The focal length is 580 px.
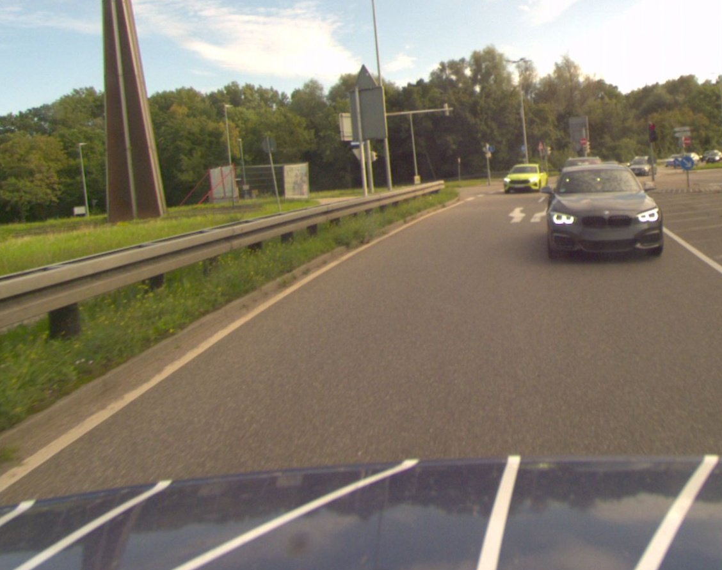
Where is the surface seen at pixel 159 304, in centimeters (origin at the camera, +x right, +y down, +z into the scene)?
(-197, 13, 698)

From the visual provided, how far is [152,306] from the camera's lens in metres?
6.90

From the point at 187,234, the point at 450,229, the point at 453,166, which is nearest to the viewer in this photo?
the point at 450,229

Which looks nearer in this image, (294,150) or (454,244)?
(454,244)

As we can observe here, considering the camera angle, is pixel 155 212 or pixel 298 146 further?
pixel 298 146

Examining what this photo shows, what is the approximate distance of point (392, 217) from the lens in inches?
622

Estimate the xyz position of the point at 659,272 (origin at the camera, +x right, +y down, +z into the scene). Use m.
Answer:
(4.16, -0.08, 7.59)

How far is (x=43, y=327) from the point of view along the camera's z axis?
202 inches

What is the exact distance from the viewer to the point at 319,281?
9.35m

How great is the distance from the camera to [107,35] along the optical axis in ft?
83.3

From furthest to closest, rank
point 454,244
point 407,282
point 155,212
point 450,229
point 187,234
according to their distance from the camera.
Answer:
1. point 155,212
2. point 187,234
3. point 450,229
4. point 454,244
5. point 407,282

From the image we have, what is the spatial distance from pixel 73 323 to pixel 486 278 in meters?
4.88

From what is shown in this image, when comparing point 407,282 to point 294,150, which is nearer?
point 407,282

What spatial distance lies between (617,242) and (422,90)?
65.5m

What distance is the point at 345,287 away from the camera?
28.4 feet

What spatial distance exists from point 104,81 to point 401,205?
14.2 m

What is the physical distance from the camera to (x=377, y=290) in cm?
824

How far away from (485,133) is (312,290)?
64483 millimetres

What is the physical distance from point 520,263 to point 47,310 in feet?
20.2

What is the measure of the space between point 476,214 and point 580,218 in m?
9.50

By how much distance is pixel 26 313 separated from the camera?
4.93m

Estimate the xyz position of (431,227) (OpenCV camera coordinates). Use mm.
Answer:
(1910, -1481, 15544)

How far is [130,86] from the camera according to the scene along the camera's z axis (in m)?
26.0
